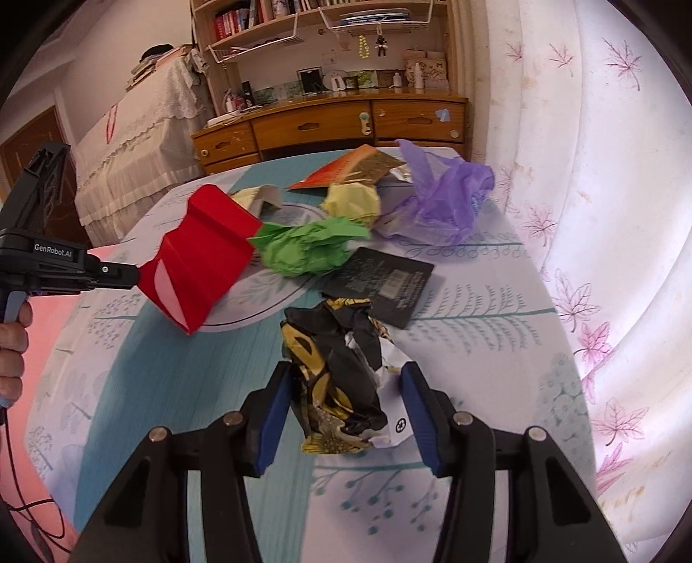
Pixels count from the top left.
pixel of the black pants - no black pants in this image
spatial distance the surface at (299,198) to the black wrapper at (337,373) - 0.25 metres
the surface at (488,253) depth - 0.19 metres
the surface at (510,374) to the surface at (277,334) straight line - 0.15 metres
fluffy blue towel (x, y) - not in frame
